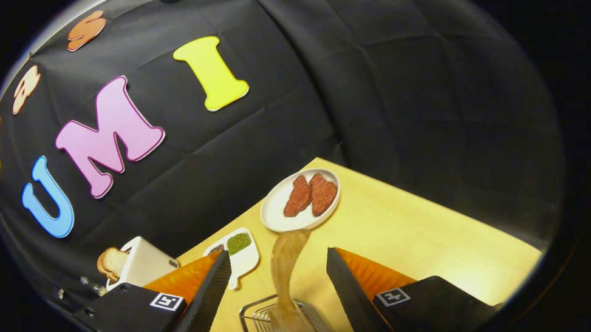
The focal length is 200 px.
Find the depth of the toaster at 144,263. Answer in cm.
About 30.6 cm
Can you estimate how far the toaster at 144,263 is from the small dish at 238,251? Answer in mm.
About 254 mm
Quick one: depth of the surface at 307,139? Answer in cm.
About 80.5 cm
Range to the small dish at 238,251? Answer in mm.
About 389 mm
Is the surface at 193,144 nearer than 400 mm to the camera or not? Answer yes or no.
No
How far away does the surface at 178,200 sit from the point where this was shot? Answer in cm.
About 54.8 cm
